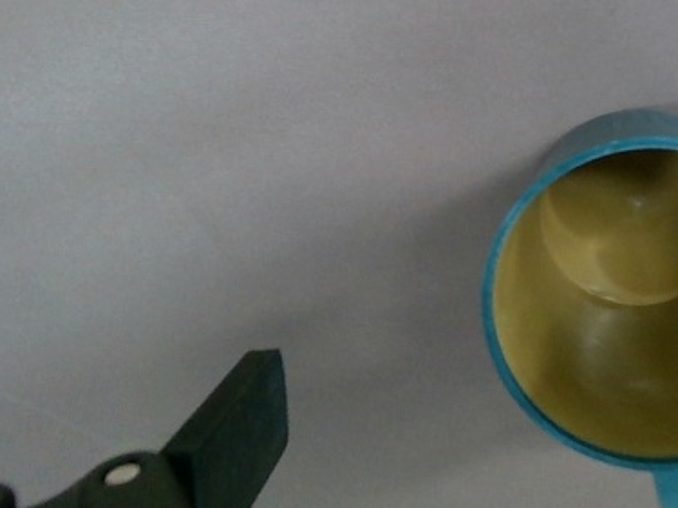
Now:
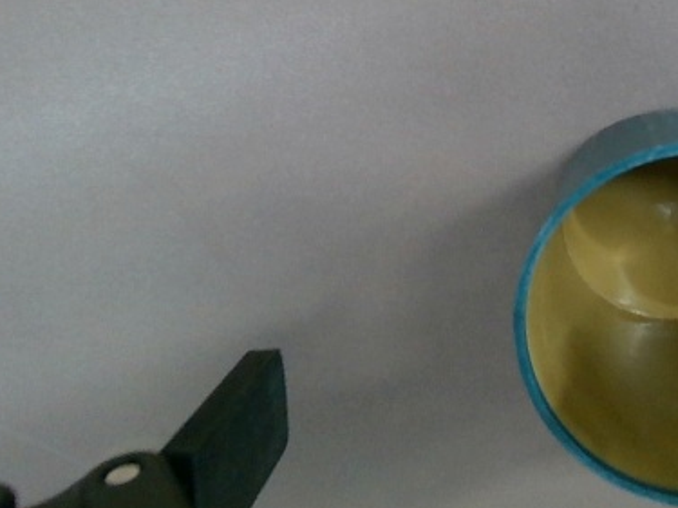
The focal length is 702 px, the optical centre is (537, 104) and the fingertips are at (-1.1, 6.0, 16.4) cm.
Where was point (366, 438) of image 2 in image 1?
[352, 412]
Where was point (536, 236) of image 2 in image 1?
[503, 221]
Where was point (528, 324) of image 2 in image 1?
[496, 304]
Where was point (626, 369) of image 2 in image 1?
[595, 351]
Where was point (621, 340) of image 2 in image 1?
[591, 324]
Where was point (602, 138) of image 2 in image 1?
[577, 132]
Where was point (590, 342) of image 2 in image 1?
[561, 324]
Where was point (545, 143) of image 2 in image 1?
[524, 137]
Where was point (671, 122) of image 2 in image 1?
[638, 120]
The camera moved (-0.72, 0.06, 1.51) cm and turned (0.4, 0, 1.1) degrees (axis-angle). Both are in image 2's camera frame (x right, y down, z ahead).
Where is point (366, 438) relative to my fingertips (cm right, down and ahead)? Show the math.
Same point in image 1: (352, 412)
Lens distortion: small
Without the rotation = (352, 412) rotated by (-0.4, 0, -1.1) degrees = (357, 421)
Parallax in y = 421 - 438 = -17 px
Pixels from centre = 421 - 104 = 317 px
Depth = (focal length * move down - pixels from centre * move ahead) / parallax = (702 * 0.06 - 317 * 1.51) / (-17) = (42.12 - 478.67) / (-17) = -436.55 / (-17) = 25.7 cm
Right of the camera: about -6.3 cm
Down from the camera: about 12.4 cm
From the fingertips = (right, down, depth) - fingertips = (-6.3, 12.4, 25.7) - (-1.1, 6.0, 16.4) = (-5.2, 6.4, 9.3) cm
Between the fingers? no
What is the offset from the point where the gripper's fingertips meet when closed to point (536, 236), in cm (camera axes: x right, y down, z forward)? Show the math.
Same point in image 1: (503, 221)
Lens distortion: small
Without the rotation = (503, 221) rotated by (-0.4, 0, -1.1) degrees = (505, 227)
Parallax in x = 505 - 536 = -31 px
Pixels from centre = 505 - 537 = -32 px
Depth = (focal length * move right - pixels from centre * move ahead) / parallax = (702 * (-0.72) - (-32) * 1.51) / (-31) = (-505.44 - (-48.32)) / (-31) = -457.12 / (-31) = 14.7 cm
Right of the camera = (x - centre x) * depth / focal length = (536 - 537) * 14.7 / 702 = 0.0 cm
Down from the camera = (y - centre y) * depth / focal length = (236 - 104) * 14.7 / 702 = 2.8 cm
From the fingertips = (right, down, depth) - fingertips = (0.0, 2.8, 14.7) - (-1.1, 6.0, 16.4) = (1.1, -3.2, -1.7) cm
Between the fingers? no
